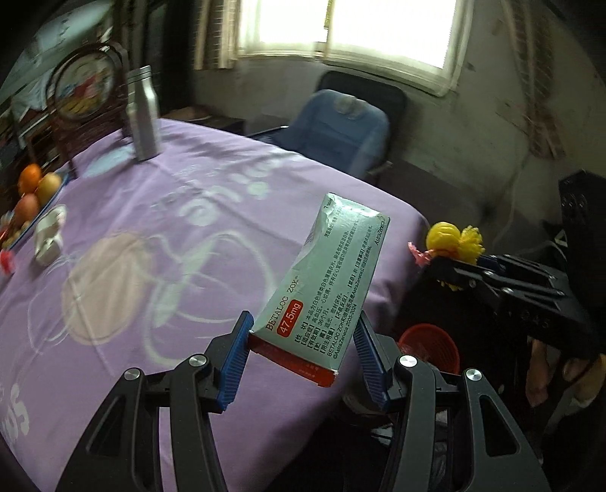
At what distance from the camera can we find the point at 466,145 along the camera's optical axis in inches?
27.14

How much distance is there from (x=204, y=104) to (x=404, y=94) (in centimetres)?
142.5

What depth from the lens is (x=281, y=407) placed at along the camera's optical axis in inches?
5.76

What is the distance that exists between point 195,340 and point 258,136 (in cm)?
94.3

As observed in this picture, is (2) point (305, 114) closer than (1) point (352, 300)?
No

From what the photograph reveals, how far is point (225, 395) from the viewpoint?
6.6 centimetres

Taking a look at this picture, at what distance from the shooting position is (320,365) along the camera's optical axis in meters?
0.092

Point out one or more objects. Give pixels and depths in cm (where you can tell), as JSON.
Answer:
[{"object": "red bin", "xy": [430, 346], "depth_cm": 59.6}, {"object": "framed round screen", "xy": [83, 90]}, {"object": "purple tablecloth", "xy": [159, 235], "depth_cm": 25.1}, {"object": "grey-green medicine box", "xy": [325, 280], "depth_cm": 10.9}, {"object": "steel bottle", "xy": [141, 113], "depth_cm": 31.5}, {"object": "crumpled white wrapper", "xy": [49, 235]}]

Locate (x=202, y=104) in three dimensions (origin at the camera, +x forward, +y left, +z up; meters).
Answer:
(1.332, 0.754, 1.135)

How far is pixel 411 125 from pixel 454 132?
0.624ft

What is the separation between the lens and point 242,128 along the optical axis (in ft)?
4.272

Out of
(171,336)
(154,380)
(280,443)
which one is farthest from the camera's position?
(171,336)

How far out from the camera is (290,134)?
891 mm

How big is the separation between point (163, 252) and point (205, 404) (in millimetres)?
224

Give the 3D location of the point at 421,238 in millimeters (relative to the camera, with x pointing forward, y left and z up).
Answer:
(299, -166, 27)

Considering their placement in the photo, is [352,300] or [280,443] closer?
[352,300]

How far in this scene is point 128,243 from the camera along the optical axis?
23.7 centimetres

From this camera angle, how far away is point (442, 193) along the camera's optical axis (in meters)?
0.881
